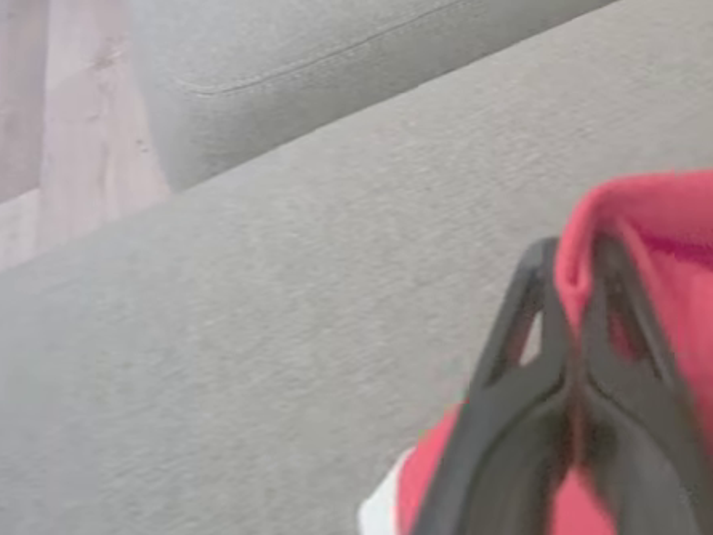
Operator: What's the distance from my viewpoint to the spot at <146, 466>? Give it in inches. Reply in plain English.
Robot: Depth: 11.4 inches.
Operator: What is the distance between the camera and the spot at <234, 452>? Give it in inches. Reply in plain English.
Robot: About 10.9 inches.
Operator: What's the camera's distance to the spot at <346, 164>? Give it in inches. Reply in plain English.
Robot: Estimated at 15.1 inches.
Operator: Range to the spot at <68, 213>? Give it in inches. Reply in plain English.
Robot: 46.5 inches, roughly.
